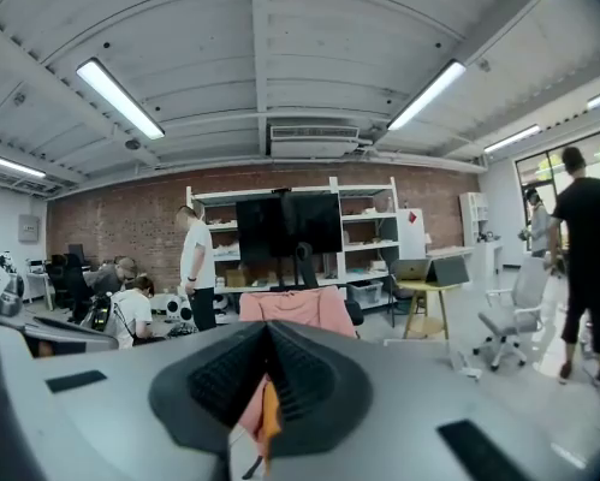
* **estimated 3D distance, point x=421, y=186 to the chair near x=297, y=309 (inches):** 153.1
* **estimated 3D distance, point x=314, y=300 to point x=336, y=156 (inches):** 105.4
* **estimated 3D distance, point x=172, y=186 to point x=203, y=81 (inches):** 78.8
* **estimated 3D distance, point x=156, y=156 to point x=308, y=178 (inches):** 111.8
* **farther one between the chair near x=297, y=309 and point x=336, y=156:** point x=336, y=156
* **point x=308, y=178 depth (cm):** 309.6
